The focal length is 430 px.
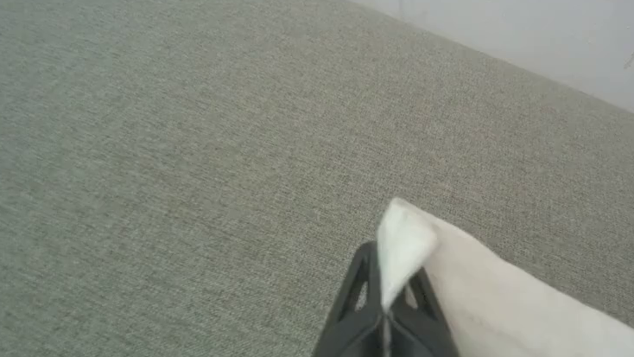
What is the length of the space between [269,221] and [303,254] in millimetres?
21

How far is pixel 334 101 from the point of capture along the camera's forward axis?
0.819 feet

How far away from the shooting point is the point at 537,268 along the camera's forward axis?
7.02 inches

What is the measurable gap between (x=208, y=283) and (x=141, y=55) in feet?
0.51

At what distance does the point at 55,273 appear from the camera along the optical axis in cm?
16.9

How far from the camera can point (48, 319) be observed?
158mm

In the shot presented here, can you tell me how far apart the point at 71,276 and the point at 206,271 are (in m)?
0.05

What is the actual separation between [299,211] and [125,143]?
0.285ft

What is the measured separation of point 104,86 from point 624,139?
1.074ft

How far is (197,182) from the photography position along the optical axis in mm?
199

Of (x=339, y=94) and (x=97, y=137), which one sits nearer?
(x=97, y=137)

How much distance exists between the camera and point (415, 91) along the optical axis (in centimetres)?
26.8

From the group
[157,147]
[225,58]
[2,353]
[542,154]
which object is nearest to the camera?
[2,353]

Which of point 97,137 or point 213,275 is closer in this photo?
point 213,275

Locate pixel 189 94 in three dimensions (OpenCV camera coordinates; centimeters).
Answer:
(-6.6, -4.4, 24.1)

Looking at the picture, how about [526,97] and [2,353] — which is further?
[526,97]

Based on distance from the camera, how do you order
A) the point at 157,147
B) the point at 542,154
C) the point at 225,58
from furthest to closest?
the point at 225,58 → the point at 542,154 → the point at 157,147

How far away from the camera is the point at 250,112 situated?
0.23m

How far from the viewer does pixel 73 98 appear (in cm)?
23.2

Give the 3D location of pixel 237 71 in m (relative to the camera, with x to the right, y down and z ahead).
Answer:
(-0.045, -0.062, 0.261)

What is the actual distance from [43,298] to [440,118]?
0.670 feet

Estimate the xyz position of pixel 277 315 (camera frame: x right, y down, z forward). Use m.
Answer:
(-0.014, 0.050, 0.159)

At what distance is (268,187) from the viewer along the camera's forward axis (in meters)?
0.20
